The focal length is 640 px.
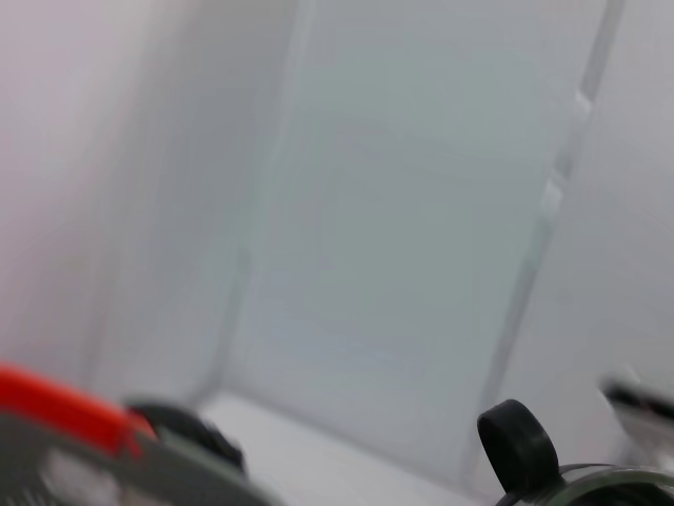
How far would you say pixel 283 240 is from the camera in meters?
0.964

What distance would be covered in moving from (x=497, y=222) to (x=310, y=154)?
0.936 ft

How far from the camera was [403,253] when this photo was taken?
0.924 metres

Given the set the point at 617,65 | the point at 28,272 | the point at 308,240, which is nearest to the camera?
the point at 28,272

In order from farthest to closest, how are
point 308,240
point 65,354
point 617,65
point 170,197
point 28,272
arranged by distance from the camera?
1. point 308,240
2. point 617,65
3. point 170,197
4. point 65,354
5. point 28,272

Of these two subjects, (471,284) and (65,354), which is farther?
(471,284)

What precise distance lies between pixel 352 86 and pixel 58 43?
52.9cm

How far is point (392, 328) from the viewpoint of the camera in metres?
0.939

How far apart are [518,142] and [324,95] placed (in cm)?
27.9

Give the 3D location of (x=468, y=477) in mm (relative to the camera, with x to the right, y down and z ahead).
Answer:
(197, 315, 927)

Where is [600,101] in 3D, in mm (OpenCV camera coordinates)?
(352, -203, 844)

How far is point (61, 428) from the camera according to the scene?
1.375 feet

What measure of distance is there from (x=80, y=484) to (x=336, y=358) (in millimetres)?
569

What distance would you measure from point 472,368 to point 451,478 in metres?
0.163

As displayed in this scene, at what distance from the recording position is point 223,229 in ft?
2.634

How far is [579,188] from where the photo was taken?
0.861 metres

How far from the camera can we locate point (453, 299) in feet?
2.999

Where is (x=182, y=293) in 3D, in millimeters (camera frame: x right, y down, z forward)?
(-170, 42, 739)

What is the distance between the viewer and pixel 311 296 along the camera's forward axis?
0.963m

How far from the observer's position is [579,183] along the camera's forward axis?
861 millimetres

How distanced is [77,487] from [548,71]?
743 mm

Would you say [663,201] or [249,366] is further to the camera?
[249,366]

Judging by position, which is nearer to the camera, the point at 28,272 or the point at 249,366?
the point at 28,272
